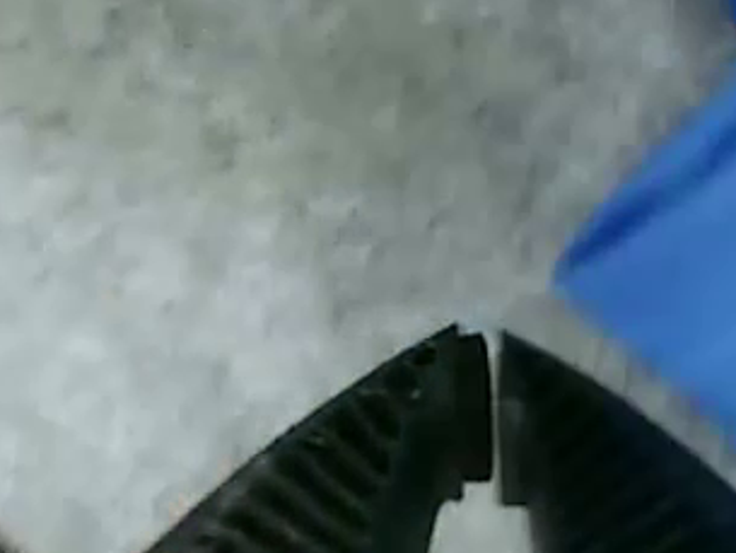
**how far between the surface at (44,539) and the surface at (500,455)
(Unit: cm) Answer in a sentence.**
The segment joining the surface at (44,539) and the surface at (500,455) has a length of 9.5 centimeters.

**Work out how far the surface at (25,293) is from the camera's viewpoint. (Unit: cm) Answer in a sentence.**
Looking through the camera, the surface at (25,293) is about 15.3 centimeters away.

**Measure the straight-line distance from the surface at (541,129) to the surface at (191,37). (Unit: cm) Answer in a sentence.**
A string stretched from the surface at (541,129) to the surface at (191,37) would measure 3.9 centimeters.

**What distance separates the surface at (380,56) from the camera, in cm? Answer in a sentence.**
In this image, the depth of the surface at (380,56) is roughly 11.5 centimeters.

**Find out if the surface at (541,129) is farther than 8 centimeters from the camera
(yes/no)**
Yes.

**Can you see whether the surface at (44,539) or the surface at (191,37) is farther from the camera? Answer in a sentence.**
Looking at the surface at (44,539) and the surface at (191,37), the one further back is the surface at (44,539).

